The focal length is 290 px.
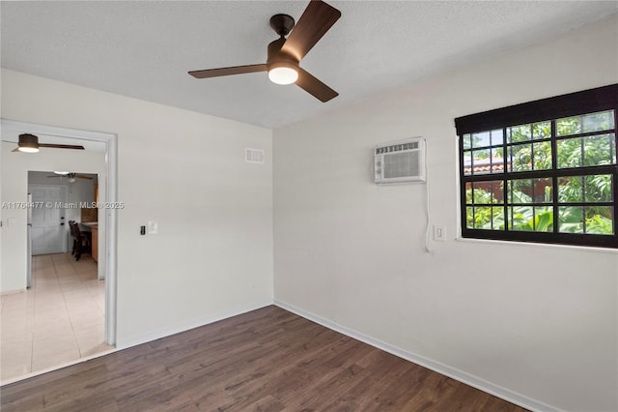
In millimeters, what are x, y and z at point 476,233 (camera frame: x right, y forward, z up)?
(1355, 2330, -223)

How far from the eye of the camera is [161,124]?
10.4ft

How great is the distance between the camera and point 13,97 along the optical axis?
7.86ft

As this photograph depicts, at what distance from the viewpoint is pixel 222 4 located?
5.26ft

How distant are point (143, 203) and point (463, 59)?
3252mm

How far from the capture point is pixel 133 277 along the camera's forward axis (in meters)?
2.97

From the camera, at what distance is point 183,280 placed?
333 cm

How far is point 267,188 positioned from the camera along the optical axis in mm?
4129

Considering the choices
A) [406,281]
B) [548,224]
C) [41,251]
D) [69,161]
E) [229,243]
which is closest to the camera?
[548,224]

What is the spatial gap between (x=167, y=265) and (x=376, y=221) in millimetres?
2327

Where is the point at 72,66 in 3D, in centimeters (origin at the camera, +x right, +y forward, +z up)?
(-189, 231, 112)

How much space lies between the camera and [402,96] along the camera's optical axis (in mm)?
2732

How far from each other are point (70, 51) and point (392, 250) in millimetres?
3056

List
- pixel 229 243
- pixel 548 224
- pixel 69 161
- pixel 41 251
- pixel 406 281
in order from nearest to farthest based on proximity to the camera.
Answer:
pixel 548 224 → pixel 406 281 → pixel 229 243 → pixel 69 161 → pixel 41 251

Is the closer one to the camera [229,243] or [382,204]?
[382,204]

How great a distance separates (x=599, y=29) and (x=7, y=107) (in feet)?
14.2

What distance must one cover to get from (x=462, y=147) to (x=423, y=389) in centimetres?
194

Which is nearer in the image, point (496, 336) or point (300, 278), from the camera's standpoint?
point (496, 336)

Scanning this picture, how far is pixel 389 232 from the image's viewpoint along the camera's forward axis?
2822mm

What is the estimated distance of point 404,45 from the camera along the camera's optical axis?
2.04 meters

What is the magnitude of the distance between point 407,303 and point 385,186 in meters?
1.12

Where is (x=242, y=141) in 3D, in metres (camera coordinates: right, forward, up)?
(-0.89, 3.86, 0.86)
